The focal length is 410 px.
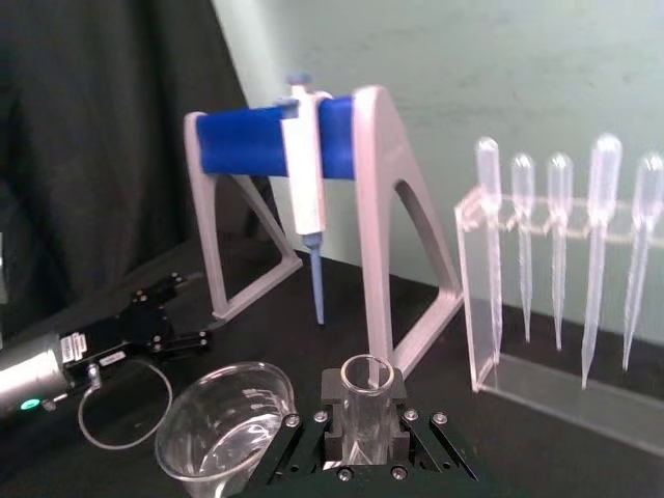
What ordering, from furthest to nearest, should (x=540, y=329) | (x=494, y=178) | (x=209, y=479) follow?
1. (x=540, y=329)
2. (x=494, y=178)
3. (x=209, y=479)

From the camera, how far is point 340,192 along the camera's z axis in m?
1.02

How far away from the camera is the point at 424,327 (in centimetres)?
46.0

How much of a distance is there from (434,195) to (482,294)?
546mm

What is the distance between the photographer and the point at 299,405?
41.4cm

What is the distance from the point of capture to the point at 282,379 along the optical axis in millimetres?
292

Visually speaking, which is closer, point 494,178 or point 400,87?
point 494,178

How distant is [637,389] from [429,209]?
238mm

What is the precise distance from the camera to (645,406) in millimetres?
325

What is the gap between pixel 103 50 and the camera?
28.36 inches

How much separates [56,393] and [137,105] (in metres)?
0.57

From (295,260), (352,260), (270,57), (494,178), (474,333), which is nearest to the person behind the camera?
(494,178)

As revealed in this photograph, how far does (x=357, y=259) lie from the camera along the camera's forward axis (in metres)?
1.13

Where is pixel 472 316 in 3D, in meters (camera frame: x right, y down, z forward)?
(0.120, 0.057, 0.345)

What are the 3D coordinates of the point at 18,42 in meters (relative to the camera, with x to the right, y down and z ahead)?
(-0.513, -0.340, 0.664)

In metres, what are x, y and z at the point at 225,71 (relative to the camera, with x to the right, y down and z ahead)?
(-0.224, -0.379, 0.861)

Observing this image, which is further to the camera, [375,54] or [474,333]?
[375,54]

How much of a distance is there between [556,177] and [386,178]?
0.434 ft

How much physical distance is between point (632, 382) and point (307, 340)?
13.08 inches

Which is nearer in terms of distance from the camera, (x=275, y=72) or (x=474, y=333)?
(x=474, y=333)

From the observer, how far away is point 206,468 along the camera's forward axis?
0.30m

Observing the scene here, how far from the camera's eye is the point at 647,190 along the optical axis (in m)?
0.23

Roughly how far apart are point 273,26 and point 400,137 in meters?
0.69
